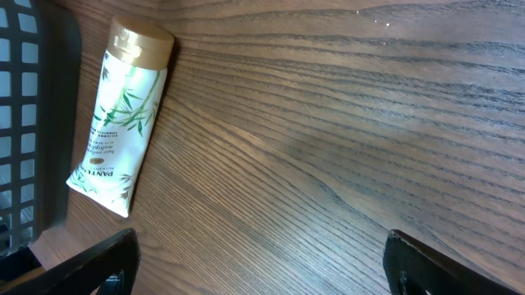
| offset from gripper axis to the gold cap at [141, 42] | 9.1 centimeters to the left / 6.0 centimeters up |
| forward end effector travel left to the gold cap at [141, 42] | 14.4 centimeters |
